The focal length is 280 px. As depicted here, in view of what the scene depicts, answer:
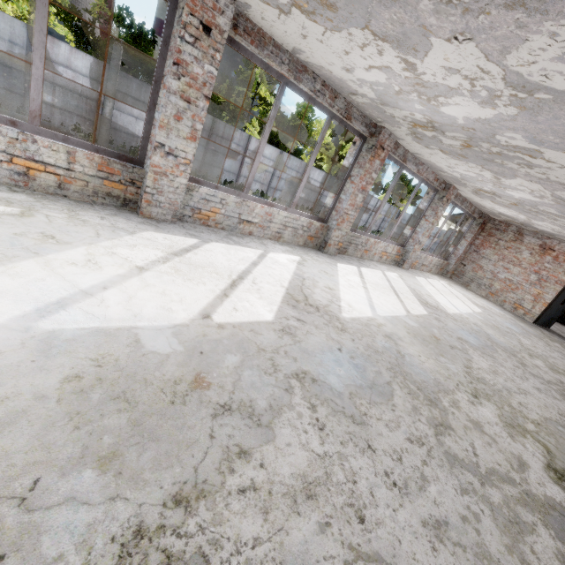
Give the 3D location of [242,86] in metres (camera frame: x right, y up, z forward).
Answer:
(-2.93, 14.28, 20.62)

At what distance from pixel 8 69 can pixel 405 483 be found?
19839 mm

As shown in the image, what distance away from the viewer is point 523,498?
2311 mm

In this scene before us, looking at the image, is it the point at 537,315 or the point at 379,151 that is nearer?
the point at 379,151

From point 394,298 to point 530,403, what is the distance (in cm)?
281

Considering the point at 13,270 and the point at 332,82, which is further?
the point at 332,82

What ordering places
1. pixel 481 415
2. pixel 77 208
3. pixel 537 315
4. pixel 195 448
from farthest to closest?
1. pixel 537 315
2. pixel 77 208
3. pixel 481 415
4. pixel 195 448

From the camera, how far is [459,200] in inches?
420

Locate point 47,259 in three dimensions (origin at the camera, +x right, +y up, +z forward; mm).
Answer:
(-2157, 206, 2590)

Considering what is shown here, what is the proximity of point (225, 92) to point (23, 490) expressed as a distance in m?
24.9

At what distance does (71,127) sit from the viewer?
14570 millimetres

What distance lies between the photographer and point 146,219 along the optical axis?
4.52 m

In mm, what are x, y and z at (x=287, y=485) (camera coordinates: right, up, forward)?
(28, -1172, 1635)

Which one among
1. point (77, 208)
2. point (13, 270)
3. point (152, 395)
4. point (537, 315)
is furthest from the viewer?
point (537, 315)

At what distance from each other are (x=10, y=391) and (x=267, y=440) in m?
1.46

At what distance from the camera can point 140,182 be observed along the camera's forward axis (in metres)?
4.42

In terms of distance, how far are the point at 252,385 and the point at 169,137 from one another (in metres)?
3.79

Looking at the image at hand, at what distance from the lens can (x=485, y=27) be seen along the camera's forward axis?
7.75 feet

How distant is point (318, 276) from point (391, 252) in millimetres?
5484

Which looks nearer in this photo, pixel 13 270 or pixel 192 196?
pixel 13 270

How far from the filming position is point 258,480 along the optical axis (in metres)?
1.59

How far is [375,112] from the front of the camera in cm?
570

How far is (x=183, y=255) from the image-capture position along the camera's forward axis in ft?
12.6
